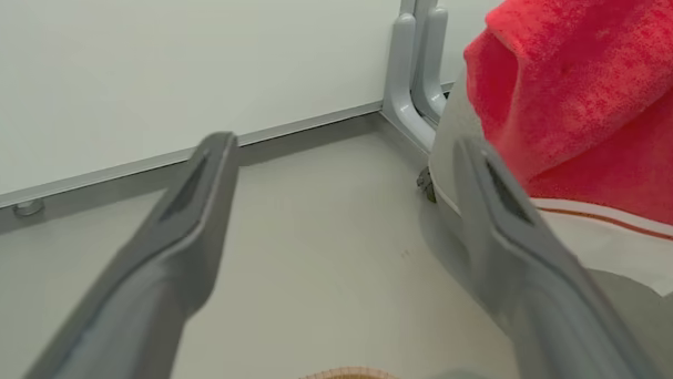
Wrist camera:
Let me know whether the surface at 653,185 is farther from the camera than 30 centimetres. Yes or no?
No
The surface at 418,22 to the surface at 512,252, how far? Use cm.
82.8 centimetres
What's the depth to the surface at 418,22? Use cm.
85.2 centimetres
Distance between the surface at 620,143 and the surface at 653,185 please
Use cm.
2.6 centimetres
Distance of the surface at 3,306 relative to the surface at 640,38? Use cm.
70.1 centimetres
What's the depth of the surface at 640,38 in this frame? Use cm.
20.6 centimetres
